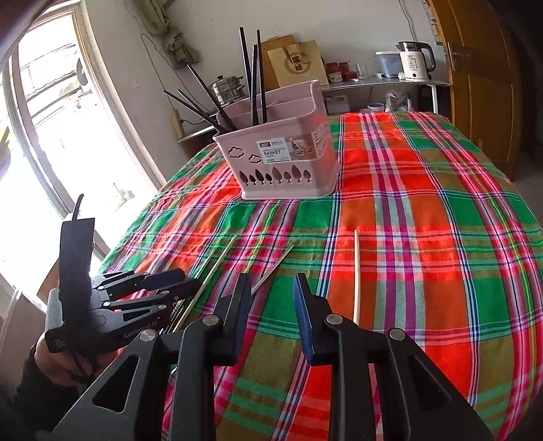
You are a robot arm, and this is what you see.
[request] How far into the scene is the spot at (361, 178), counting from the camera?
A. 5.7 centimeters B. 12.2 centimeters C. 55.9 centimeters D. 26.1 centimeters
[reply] D. 26.1 centimeters
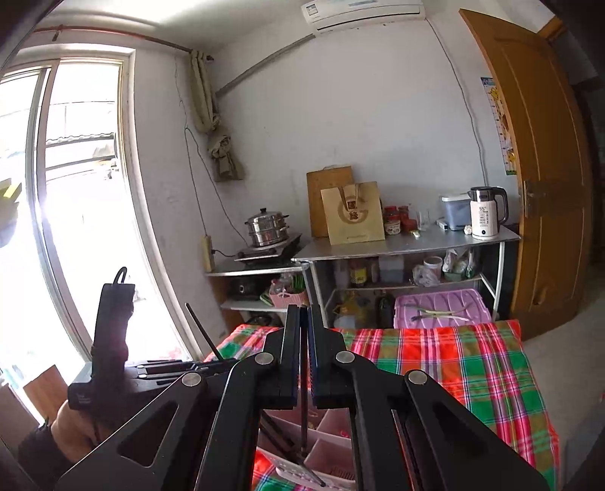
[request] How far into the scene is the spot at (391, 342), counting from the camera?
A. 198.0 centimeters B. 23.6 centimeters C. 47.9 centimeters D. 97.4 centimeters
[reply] C. 47.9 centimeters
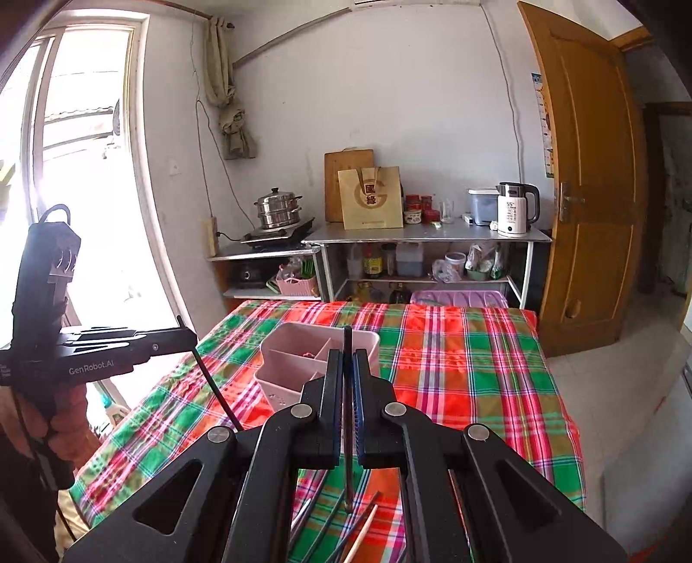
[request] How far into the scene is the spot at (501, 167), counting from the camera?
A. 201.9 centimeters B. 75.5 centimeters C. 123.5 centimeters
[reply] C. 123.5 centimeters
